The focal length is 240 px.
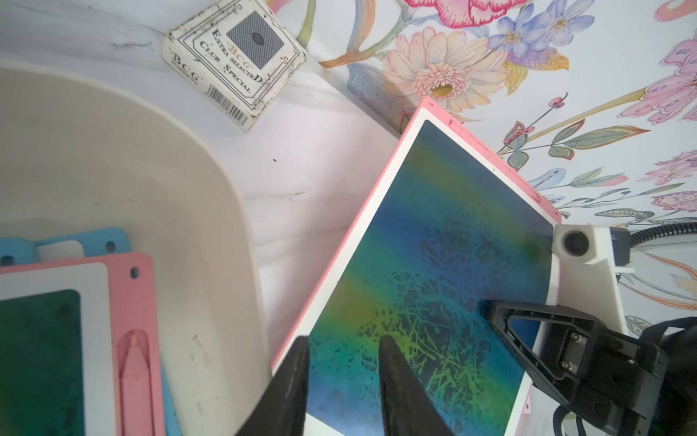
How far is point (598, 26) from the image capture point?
8.65 inches

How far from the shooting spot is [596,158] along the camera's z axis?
0.372 metres

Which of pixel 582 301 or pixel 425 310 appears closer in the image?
pixel 425 310

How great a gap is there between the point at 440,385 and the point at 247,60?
0.837 ft

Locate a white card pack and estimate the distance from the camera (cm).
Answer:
(233, 60), 16.8 cm

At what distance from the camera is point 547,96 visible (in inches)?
11.29

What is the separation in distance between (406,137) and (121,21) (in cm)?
19.9

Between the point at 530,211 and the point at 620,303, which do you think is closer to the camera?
the point at 620,303

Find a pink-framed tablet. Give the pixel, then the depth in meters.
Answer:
(434, 264), 0.189 meters

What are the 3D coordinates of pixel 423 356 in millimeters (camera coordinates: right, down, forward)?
(55, 95, 171)

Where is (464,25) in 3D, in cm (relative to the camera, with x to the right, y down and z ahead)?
(11.4, -16.6, 23.2)

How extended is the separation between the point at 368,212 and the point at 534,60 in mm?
244

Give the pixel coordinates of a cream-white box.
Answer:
(151, 170)

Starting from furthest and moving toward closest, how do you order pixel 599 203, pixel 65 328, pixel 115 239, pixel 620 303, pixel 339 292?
1. pixel 599 203
2. pixel 620 303
3. pixel 339 292
4. pixel 115 239
5. pixel 65 328

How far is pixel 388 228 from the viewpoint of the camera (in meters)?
0.182

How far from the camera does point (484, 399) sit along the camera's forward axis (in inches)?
7.08

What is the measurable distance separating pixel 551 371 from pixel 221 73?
1.029ft

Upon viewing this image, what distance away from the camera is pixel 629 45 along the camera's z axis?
231 millimetres

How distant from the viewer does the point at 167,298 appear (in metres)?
0.132

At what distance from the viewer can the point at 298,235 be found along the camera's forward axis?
19.4cm
